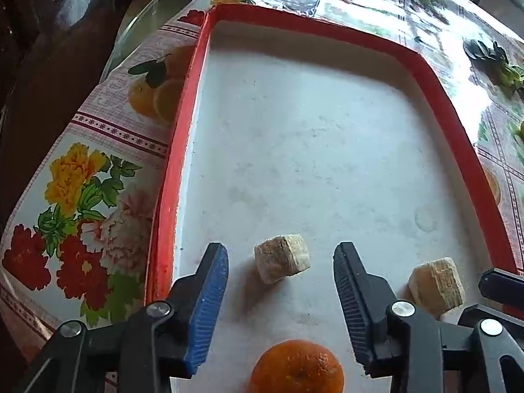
Query: Taking image rows numbered from the bottom, is the row of the pale chunk minus the row of the orange at pixel x=296, y=380 negative or positive?
Result: positive
Query: With a dark bar growing down from the image's top, would the pale chunk stay uncovered longer than the orange at pixel x=296, y=380?
Result: no
